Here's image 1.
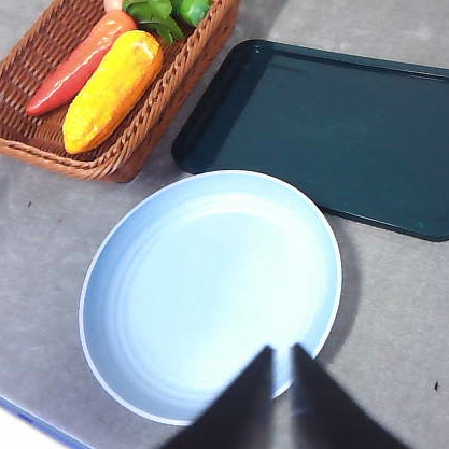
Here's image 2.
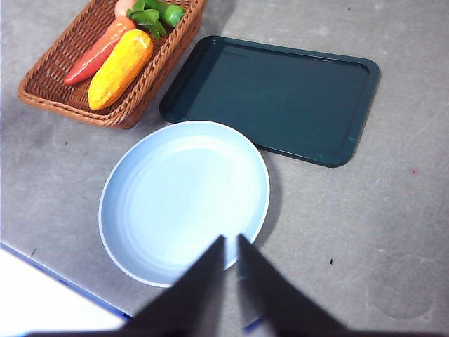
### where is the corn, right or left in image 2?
left

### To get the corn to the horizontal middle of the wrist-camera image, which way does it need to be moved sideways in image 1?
right

